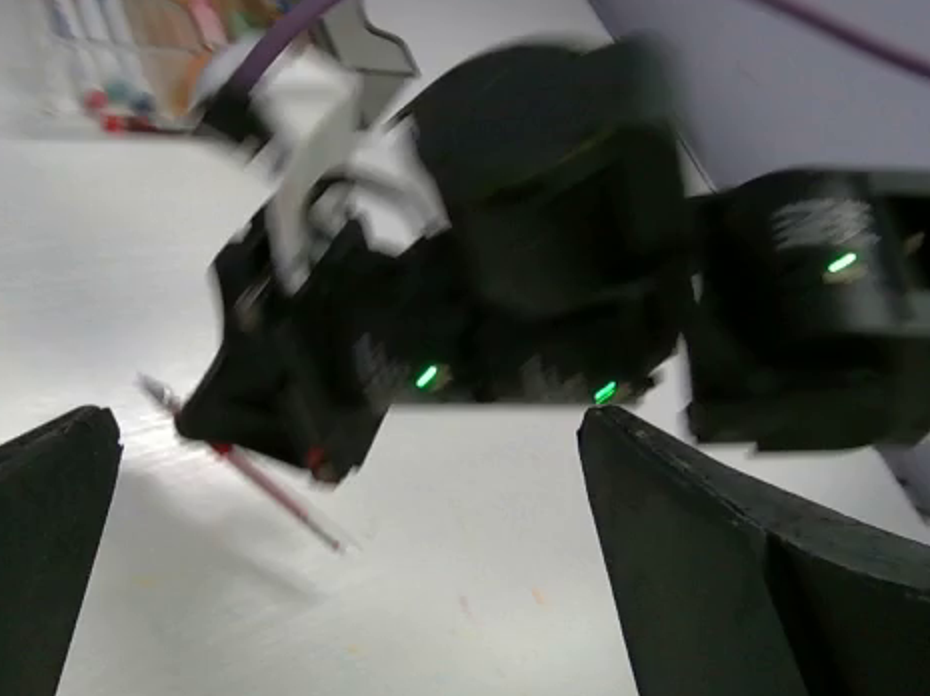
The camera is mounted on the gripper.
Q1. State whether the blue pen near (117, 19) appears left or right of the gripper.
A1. Left.

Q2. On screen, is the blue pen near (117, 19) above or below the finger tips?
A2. Above.

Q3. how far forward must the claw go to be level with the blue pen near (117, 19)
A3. 0.391 meters.

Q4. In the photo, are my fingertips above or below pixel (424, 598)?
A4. Above.

